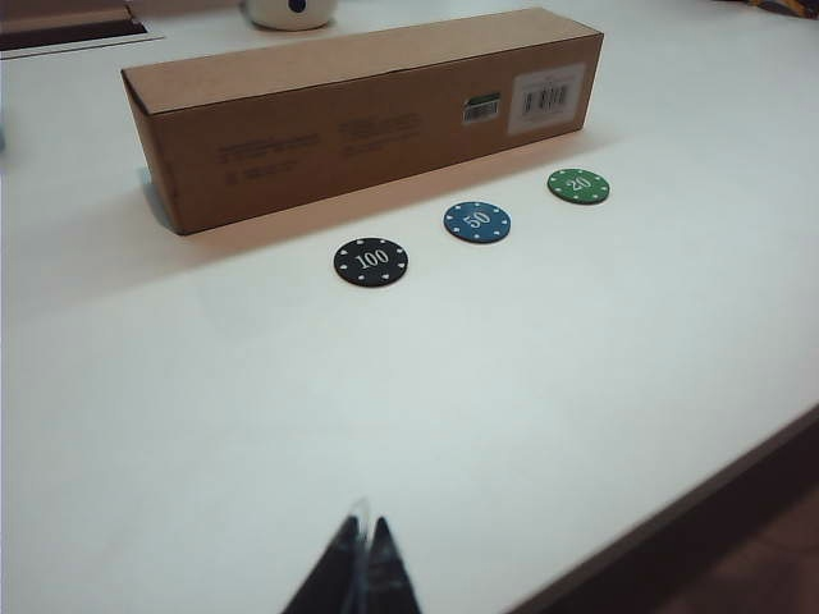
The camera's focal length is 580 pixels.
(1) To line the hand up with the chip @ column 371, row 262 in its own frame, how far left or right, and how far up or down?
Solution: The alignment correction needed for the chip @ column 371, row 262 in gripper coordinates is 1.8 cm to the left and 4.6 cm down.
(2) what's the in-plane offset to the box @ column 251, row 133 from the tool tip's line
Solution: Correction is 8.0 cm to the left and 1.3 cm up.
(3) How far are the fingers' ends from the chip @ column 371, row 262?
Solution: 21.5 cm from the fingertips.
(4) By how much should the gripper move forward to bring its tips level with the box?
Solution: Looks like 23.9 cm.
